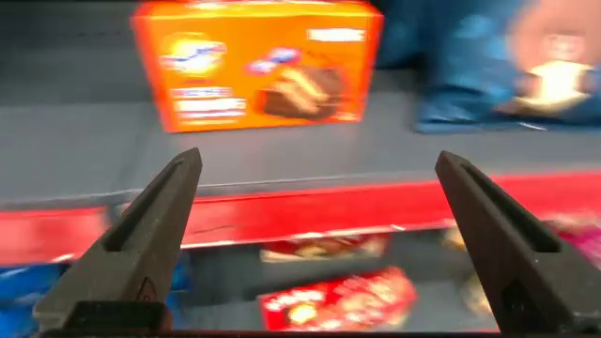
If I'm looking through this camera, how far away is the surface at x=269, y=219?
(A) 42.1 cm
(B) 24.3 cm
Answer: (B) 24.3 cm
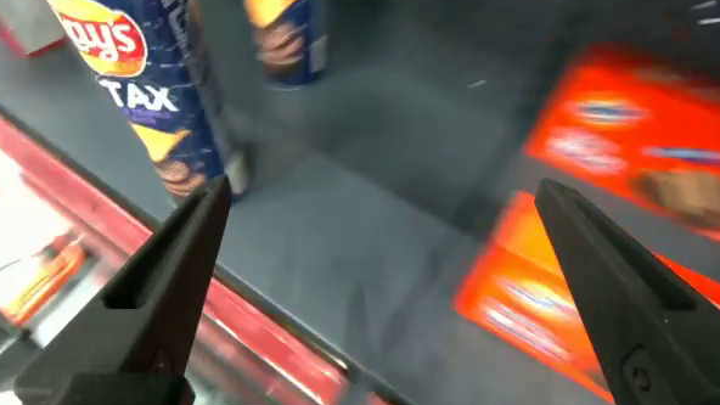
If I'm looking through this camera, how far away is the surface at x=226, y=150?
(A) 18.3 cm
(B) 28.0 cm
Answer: (B) 28.0 cm
